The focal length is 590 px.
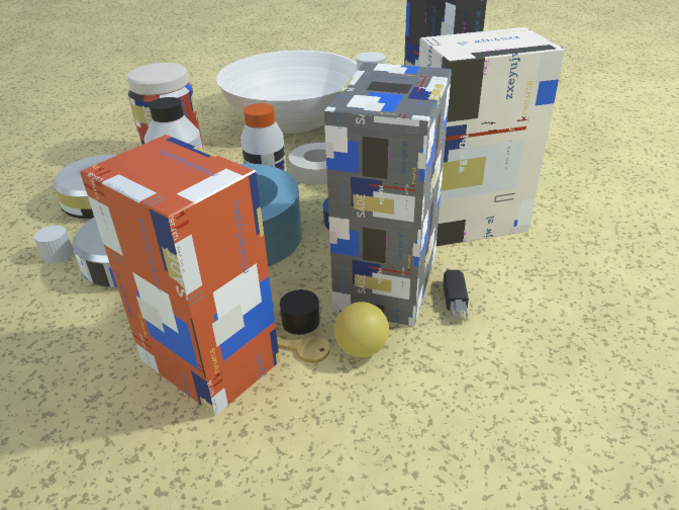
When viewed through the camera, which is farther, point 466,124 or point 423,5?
point 423,5

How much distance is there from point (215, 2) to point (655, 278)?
113.8 centimetres

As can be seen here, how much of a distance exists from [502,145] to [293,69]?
417 millimetres

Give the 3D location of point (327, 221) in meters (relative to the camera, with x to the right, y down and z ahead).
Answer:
(-0.011, -0.032, 0.562)

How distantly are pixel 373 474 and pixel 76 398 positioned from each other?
21.3 centimetres

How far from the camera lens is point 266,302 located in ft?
1.276

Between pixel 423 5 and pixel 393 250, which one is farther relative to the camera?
pixel 423 5

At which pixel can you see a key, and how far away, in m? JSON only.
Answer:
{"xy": [307, 348], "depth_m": 0.434}

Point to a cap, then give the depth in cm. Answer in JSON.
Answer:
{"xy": [299, 312], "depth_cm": 44.2}

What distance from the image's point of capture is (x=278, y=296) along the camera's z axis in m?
0.488

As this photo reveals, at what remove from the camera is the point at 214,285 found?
34.3cm

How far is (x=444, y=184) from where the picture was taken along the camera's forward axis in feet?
1.643

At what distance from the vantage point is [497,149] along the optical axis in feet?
1.617

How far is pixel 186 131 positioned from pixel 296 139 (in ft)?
0.646

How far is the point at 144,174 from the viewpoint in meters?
0.334

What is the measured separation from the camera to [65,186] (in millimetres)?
577

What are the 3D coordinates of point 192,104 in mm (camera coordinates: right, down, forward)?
(-163, -167, 652)

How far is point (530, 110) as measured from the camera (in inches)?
18.85

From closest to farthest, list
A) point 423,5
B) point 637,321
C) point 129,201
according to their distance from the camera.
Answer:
point 129,201 < point 637,321 < point 423,5
